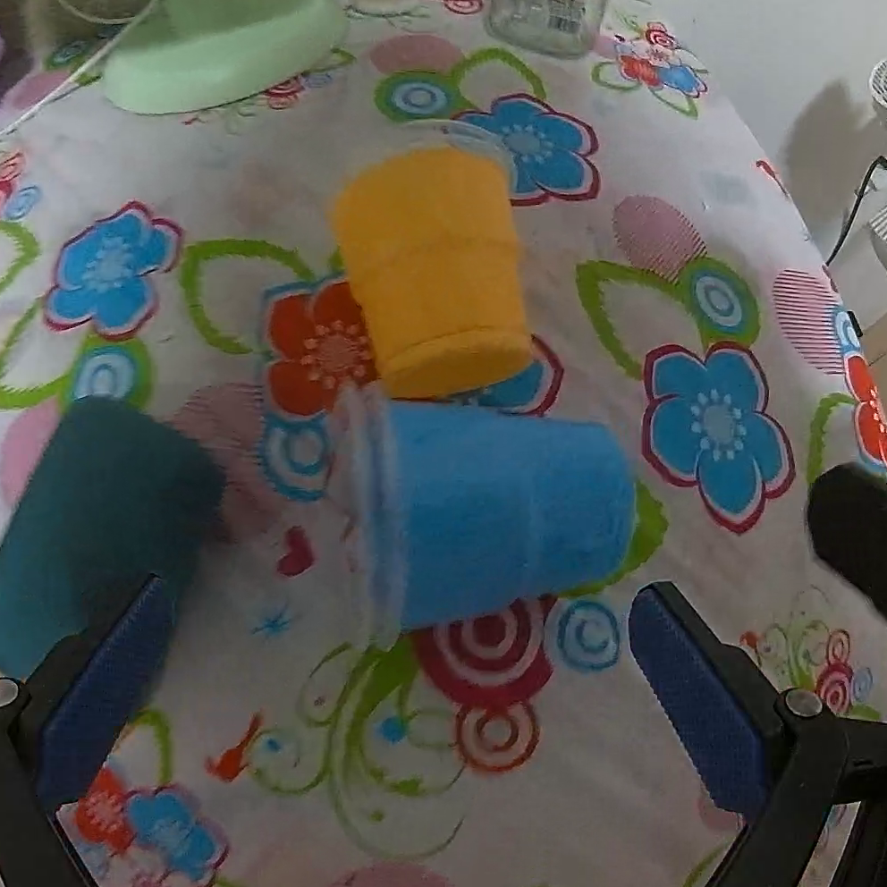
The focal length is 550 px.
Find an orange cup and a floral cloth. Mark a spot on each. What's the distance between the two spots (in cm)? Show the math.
Orange cup: pixel (425, 230), depth: about 16.8 cm
Floral cloth: pixel (494, 774), depth: about 16.2 cm
Difference across the image: about 18.7 cm
Depth difference = 16.8 - 16.2 = 0.6 cm
Total distance = sqrt(difference across the image^2 + depth difference^2) = sqrt(18.7^2 + 0.6^2) = 18.7 cm
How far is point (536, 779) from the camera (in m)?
0.16
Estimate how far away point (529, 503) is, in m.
0.14
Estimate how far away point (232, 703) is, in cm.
17.2
